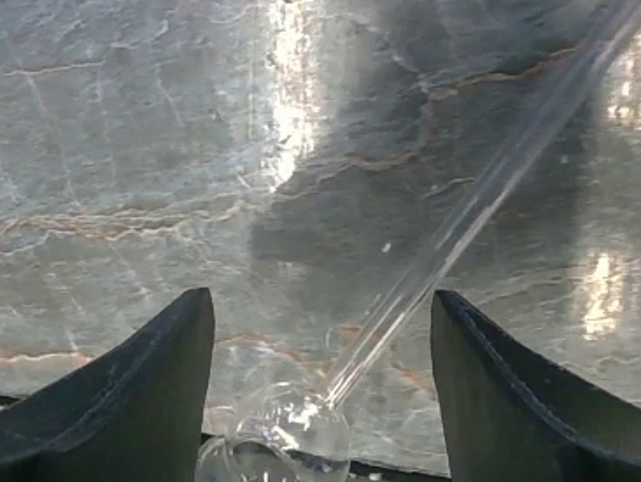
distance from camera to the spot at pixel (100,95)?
6.3 in, roughly.
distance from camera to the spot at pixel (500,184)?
5.7 in, roughly.
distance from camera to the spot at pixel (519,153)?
5.6 in, roughly.
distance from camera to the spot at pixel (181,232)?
6.7 in, roughly.
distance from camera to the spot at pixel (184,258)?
6.8 in, roughly.
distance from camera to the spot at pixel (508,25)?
5.2 in, roughly.
